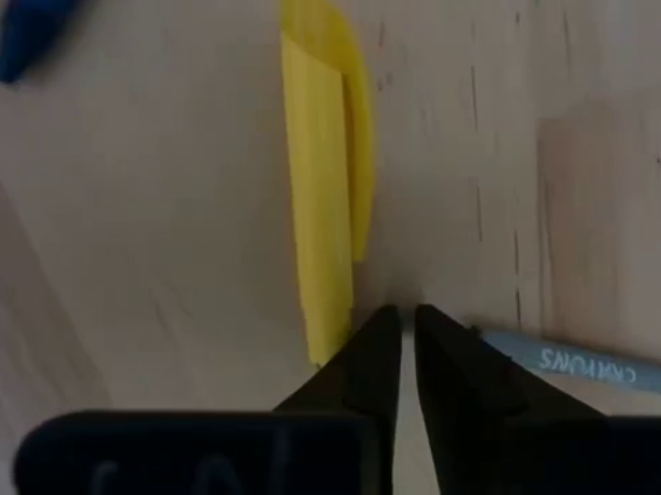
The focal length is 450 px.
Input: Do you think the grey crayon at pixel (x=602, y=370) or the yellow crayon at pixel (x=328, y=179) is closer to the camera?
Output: yellow crayon
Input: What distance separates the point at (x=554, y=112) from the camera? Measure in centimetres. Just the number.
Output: 9.5
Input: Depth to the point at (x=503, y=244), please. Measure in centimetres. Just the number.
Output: 10.3
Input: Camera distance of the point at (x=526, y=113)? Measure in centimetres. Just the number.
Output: 9.5
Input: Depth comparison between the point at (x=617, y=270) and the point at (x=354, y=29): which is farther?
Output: point at (x=617, y=270)
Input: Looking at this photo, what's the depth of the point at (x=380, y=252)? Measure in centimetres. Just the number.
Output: 10.1
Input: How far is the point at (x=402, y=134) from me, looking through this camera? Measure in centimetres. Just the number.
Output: 9.4
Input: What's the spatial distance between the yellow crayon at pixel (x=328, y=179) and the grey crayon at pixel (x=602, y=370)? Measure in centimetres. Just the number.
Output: 8.9
